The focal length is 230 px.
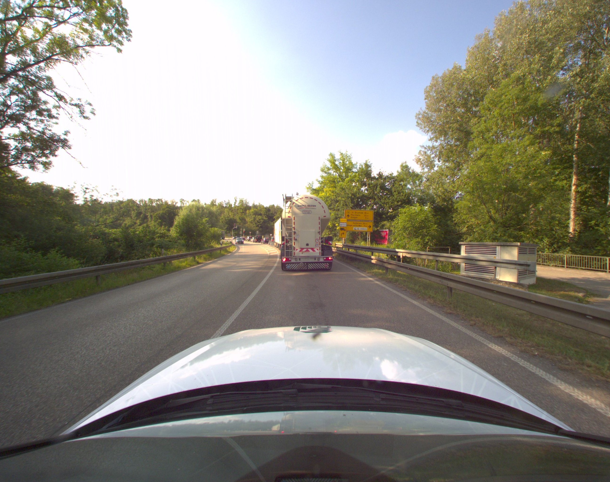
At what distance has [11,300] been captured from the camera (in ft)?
17.4

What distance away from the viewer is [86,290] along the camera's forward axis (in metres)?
6.92

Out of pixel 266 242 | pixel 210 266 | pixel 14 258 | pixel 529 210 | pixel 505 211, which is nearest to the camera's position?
pixel 14 258

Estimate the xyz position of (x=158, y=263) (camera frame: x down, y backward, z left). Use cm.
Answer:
(110, -1067, 706)

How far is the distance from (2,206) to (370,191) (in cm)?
2983

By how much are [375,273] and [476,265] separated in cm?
473

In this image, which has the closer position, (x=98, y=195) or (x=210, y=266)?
(x=210, y=266)

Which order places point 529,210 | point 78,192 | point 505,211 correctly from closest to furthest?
1. point 529,210
2. point 505,211
3. point 78,192

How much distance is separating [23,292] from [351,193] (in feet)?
82.4

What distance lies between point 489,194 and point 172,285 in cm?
1459

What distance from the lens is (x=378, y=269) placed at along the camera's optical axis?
35.5ft

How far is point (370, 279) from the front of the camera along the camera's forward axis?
8772 mm

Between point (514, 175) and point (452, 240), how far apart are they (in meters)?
20.1

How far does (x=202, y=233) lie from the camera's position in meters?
22.1

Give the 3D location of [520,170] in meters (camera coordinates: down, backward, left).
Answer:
(-3.42, -11.41, -10.55)

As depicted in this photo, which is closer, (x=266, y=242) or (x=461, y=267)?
(x=461, y=267)

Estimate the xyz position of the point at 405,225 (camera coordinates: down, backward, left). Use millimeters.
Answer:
(-1094, -18224, -7689)

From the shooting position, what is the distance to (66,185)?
1967 cm

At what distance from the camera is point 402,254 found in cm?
1099

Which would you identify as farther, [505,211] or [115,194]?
[115,194]

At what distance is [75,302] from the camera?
230 inches

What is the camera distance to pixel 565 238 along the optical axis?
25.4 metres

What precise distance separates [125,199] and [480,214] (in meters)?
29.0
